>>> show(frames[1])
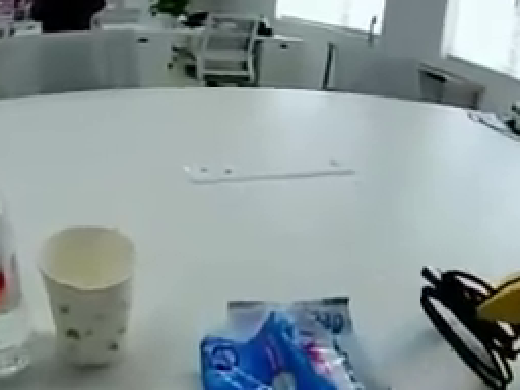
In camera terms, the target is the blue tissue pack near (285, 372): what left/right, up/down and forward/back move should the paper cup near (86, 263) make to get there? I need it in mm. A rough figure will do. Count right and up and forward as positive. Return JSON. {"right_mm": 135, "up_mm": -67, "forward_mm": -42}
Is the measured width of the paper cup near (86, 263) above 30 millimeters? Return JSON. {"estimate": true}
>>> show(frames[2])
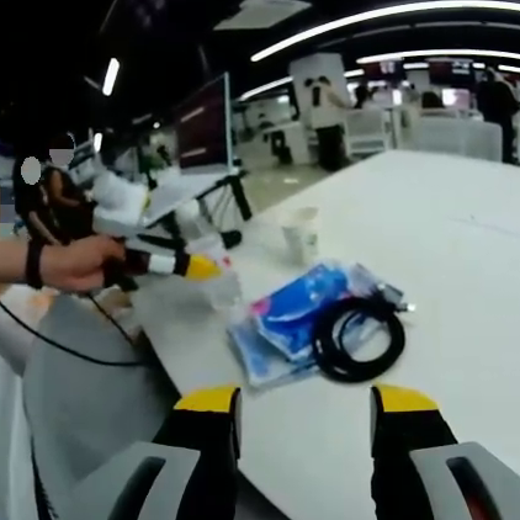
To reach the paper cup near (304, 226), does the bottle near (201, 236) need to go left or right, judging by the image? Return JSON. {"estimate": "right"}
